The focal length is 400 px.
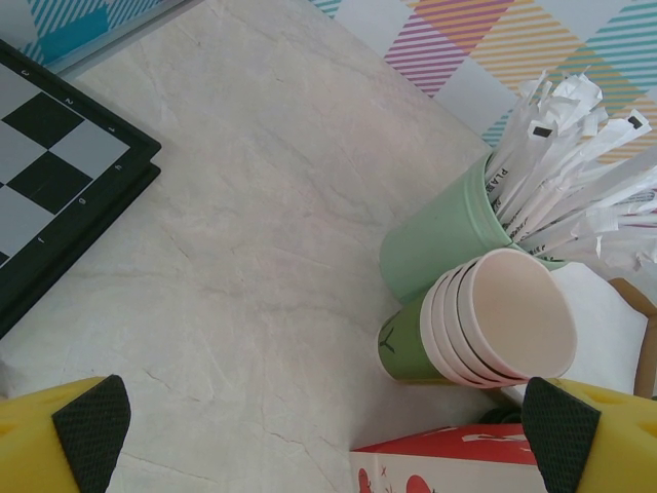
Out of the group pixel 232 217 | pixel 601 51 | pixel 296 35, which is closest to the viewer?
pixel 232 217

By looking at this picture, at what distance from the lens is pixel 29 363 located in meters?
0.28

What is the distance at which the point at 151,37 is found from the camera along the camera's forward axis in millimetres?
432

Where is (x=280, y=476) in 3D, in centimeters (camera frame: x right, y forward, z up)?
(-3.3, 31.3, -17.8)

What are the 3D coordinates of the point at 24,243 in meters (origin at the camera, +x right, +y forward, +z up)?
(-0.205, 0.274, 0.003)

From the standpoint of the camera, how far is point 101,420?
0.08m

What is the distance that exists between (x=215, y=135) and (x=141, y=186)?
97 millimetres

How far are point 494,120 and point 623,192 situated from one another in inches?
11.47

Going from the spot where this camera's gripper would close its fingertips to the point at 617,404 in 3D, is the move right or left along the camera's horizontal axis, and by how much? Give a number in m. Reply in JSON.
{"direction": "right", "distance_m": 0.055}

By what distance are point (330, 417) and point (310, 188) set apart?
8.91 inches

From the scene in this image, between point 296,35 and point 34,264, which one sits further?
point 296,35

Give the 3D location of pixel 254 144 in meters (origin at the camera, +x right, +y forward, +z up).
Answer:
(-0.073, 0.426, 0.109)

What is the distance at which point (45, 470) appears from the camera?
0.07 meters

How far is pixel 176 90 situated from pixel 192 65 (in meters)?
0.04

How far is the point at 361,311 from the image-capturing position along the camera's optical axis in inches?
15.58

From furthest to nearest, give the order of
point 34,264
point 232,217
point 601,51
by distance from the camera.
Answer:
point 601,51 → point 232,217 → point 34,264

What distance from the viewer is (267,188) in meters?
0.41

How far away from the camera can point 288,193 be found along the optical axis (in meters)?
0.42

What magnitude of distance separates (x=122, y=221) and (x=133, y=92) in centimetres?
14.2

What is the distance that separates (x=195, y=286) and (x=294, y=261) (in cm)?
9.5

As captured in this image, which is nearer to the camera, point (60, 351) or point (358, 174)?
point (60, 351)

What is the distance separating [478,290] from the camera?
318 millimetres

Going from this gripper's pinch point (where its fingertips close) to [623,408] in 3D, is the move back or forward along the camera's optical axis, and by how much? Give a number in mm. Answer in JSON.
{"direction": "back", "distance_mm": 19}

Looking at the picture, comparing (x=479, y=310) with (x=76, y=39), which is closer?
(x=479, y=310)

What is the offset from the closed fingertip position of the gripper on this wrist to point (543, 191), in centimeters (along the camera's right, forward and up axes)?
(13.0, 14.5, 6.9)

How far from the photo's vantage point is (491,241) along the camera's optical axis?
0.29 meters

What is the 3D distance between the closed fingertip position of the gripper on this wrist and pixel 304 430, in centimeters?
26.7
